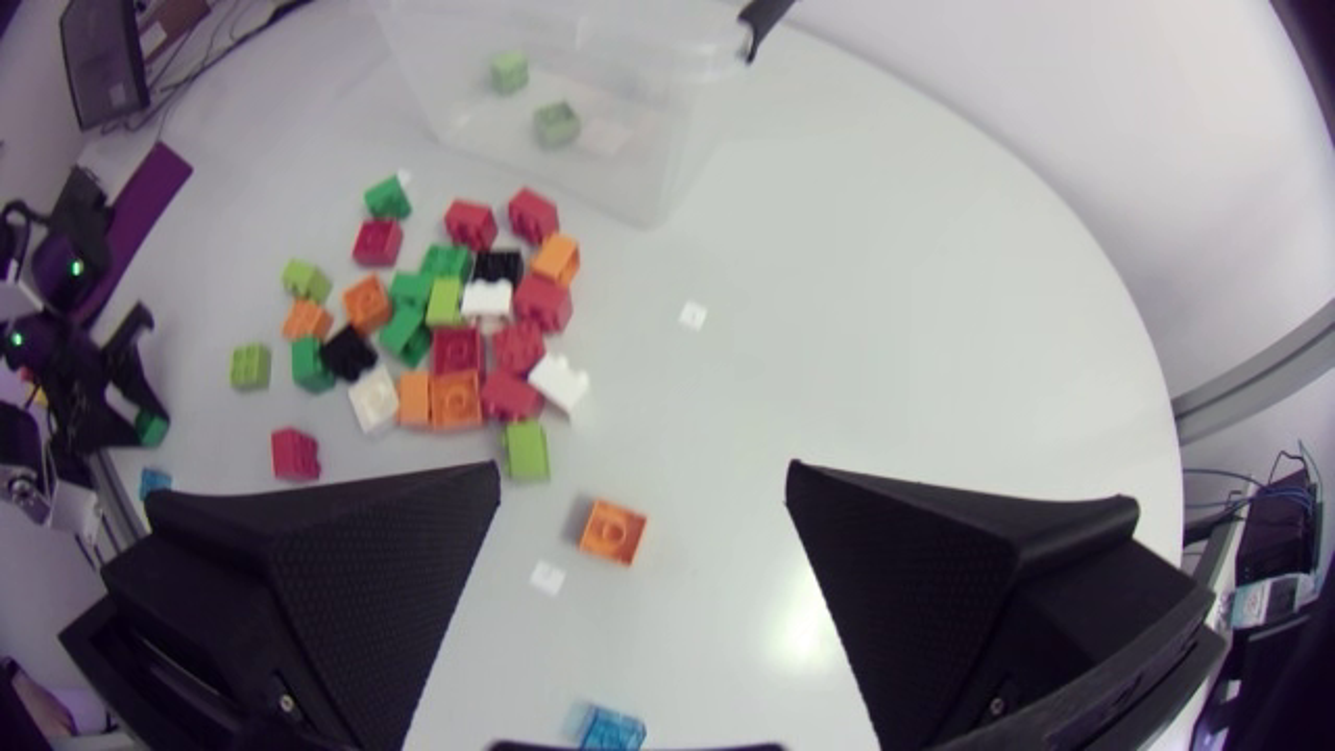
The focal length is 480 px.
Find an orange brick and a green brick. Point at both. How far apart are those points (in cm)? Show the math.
Orange brick: pixel (455, 405), depth: about 27.6 cm
Green brick: pixel (522, 439), depth: about 25.8 cm
Offset across the image: about 5.1 cm
Depth offset = 27.6 - 25.8 = 1.8 cm
Total distance = sqrt(offset across the image^2 + depth offset^2) = sqrt(5.1^2 + 1.8^2) = 5.4 cm
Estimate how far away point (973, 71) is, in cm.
41.8
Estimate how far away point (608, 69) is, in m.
0.21
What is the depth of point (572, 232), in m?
0.35
